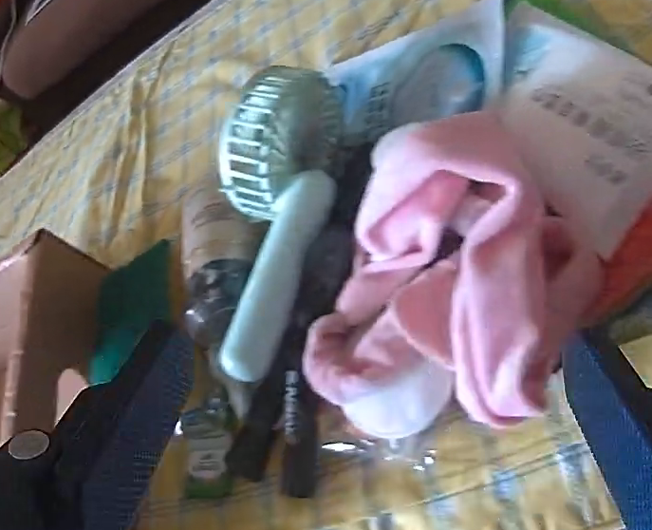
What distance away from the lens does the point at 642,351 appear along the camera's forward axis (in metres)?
0.210

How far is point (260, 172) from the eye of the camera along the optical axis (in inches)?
11.04

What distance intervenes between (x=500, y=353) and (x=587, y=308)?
47 mm

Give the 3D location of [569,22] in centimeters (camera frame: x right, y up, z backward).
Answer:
(13.0, 12.7, -27.2)

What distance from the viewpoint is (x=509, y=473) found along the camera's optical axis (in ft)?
0.738

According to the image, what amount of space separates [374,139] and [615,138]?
0.148 meters

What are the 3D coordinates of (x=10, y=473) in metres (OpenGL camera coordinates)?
(-0.046, -0.032, -0.074)

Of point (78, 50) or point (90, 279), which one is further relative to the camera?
point (78, 50)

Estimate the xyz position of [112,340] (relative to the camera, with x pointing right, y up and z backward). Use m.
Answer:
(-0.129, -0.049, -0.337)

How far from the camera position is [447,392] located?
0.238 m

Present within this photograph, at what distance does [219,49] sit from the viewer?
20.35 inches

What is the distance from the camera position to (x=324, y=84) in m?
0.300

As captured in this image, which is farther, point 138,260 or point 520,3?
point 138,260

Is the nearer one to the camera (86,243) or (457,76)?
(457,76)

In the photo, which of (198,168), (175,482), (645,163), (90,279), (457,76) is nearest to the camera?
(645,163)

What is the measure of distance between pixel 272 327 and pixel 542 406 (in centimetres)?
12.8

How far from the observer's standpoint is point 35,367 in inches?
12.27

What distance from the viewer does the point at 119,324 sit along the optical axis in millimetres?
340

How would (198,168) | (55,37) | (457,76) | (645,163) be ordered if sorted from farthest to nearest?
(55,37), (198,168), (457,76), (645,163)

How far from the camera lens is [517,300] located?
20.1 cm

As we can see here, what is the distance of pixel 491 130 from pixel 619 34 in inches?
5.26

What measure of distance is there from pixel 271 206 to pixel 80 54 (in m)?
1.017

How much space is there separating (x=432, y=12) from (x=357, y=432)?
283mm
